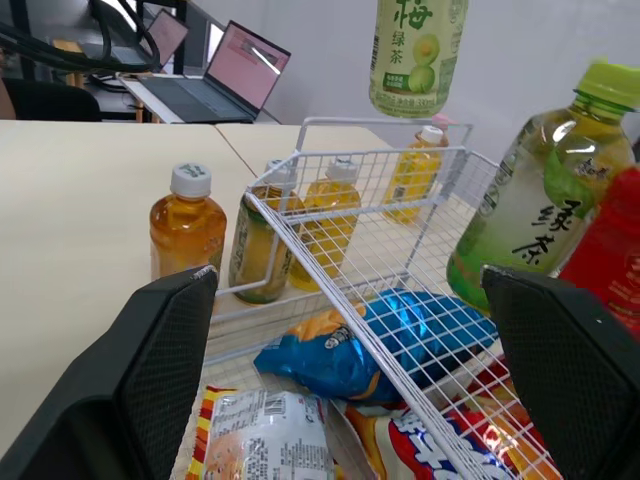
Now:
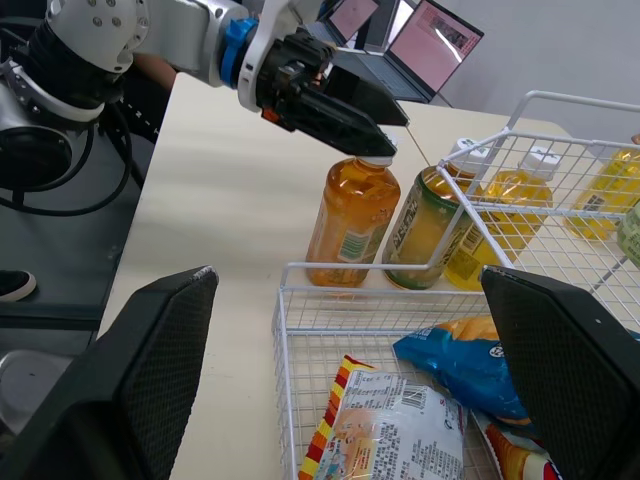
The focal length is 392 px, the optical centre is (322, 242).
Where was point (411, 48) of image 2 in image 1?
[228, 69]
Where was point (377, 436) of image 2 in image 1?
[246, 454]
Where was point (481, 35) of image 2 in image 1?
[288, 55]
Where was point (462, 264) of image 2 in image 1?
[302, 269]
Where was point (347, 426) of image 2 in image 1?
[217, 456]
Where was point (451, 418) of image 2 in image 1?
[311, 412]
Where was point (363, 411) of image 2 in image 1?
[231, 435]
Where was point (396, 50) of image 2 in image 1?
[214, 72]
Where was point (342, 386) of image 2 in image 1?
[208, 418]
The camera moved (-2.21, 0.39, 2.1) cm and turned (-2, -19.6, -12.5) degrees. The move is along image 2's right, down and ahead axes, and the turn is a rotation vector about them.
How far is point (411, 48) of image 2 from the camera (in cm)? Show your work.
In image 1: (228, 69)
Lens distortion: small
With the camera's turn undone = (228, 69) rotated by (2, 19.6, 12.5) degrees = (404, 52)
Shift in x = 404 − 411 = -7 px, too small to triangulate
Depth by eye ≈ 119.0 cm
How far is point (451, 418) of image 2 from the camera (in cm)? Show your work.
In image 1: (311, 412)
Lens distortion: small
With the camera's turn undone = (311, 412) rotated by (2, 19.6, 12.5) degrees = (410, 410)
Shift in x = 410 − 451 = -41 px
Pixels from centre = 410 − 322 = 88 px
Depth = (focal length × move right − pixels from centre × move ahead) / shift = (392 × (-2.21) − 88 × 2.1) / (-41) = (-866.32 − 184.8) / (-41) = -1051.12 / (-41) = 25.6 cm
